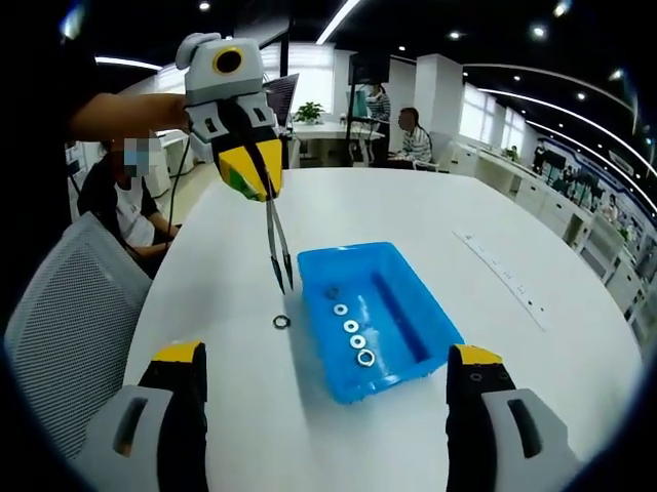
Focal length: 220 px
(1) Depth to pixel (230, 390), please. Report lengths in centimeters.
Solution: 15.8
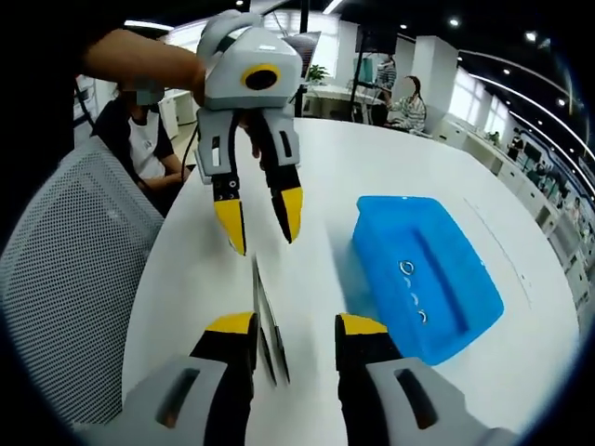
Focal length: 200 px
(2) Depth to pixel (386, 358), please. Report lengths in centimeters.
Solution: 6.3
